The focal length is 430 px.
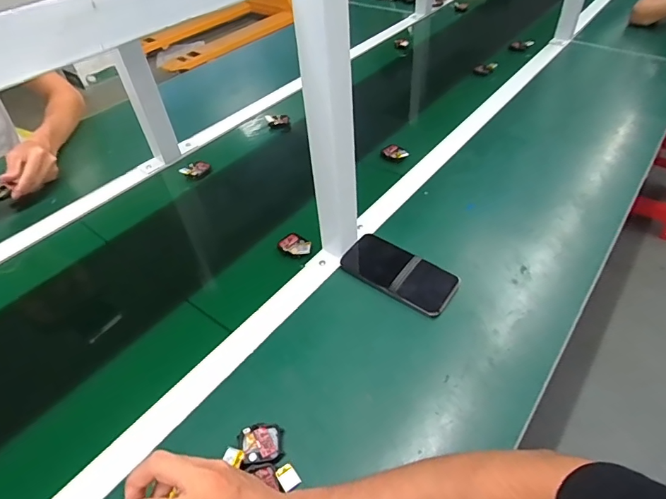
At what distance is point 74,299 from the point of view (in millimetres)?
1098

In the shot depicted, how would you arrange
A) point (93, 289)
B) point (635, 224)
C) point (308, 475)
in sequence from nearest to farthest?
point (308, 475)
point (93, 289)
point (635, 224)

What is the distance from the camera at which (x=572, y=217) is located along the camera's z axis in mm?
647

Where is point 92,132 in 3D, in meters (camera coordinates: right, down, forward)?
(-0.534, -0.261, 0.956)

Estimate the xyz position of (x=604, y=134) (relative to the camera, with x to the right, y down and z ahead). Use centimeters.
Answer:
(50.1, -21.2, 77.3)

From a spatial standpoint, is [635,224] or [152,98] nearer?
[152,98]

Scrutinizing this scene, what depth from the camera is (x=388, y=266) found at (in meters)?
0.601

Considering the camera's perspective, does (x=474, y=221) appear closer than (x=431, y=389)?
No

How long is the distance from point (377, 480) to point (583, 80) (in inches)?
38.66

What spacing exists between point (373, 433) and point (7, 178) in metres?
0.721

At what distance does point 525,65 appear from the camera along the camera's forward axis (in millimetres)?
948

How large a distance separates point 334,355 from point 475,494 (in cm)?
21.4

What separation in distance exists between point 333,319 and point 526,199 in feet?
1.232

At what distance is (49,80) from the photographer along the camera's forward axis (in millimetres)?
912

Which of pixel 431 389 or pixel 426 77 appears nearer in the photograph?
pixel 431 389

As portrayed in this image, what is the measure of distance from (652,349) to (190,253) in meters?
1.311

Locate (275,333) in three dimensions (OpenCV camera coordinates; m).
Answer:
(-0.071, 0.104, 0.539)

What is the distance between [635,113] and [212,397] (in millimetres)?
911

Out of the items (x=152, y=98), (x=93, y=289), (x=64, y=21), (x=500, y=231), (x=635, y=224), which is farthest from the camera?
(x=635, y=224)

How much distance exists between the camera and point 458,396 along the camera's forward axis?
47.7 cm

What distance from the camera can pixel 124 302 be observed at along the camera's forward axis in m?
1.038

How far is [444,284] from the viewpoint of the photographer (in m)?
0.576

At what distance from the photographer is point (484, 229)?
647 mm
